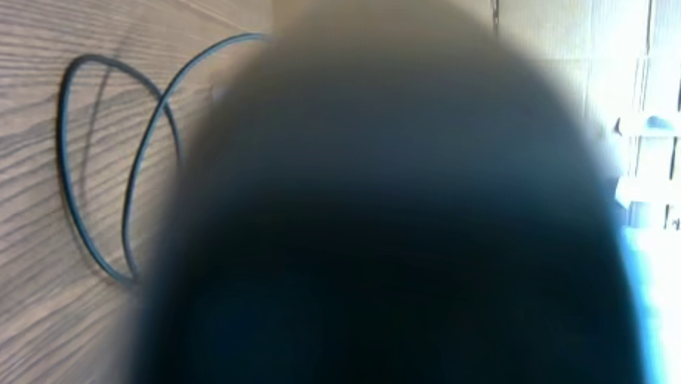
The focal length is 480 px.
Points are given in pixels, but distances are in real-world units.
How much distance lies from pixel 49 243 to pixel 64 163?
51 mm

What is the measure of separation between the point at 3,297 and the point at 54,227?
5.3 centimetres

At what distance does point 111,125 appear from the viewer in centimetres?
37.6

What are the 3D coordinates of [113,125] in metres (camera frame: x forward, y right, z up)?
(0.379, -0.171, 0.050)

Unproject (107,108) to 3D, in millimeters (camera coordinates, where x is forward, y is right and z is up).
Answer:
(371, -172, 61)

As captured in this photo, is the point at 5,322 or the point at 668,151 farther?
the point at 668,151

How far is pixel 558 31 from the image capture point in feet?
3.003

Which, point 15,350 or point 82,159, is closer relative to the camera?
point 15,350

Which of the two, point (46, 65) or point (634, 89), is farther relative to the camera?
point (634, 89)

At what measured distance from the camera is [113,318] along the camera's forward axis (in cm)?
36.8

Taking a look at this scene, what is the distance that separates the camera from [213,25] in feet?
2.004

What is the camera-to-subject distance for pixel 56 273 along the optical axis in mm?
309

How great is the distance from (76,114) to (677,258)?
3.797 ft

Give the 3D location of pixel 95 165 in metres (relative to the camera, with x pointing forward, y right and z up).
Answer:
(0.353, -0.172, 0.019)

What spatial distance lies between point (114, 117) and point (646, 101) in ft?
3.180

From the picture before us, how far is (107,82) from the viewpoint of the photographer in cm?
37.2

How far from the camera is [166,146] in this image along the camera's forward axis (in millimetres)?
470

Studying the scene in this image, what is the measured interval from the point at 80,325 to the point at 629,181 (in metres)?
1.020

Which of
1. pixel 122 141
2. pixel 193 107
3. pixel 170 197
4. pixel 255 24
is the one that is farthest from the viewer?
pixel 255 24

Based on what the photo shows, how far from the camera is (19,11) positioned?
0.288 m

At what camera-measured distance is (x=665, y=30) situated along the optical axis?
89.0cm

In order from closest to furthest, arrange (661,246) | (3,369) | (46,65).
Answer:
(3,369)
(46,65)
(661,246)

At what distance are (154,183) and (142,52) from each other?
0.370ft
